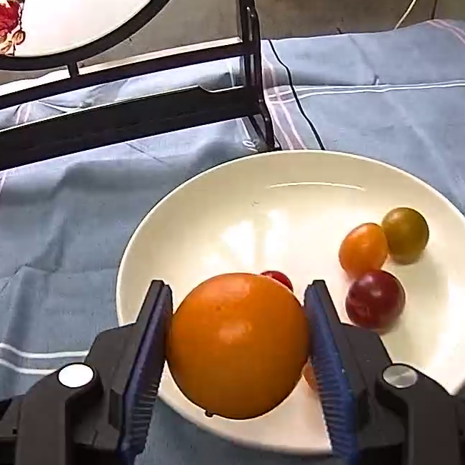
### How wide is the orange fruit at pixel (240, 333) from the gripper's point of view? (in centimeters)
3.4

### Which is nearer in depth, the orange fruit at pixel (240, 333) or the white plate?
orange fruit

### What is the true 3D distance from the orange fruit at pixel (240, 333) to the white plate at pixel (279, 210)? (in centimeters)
26.7

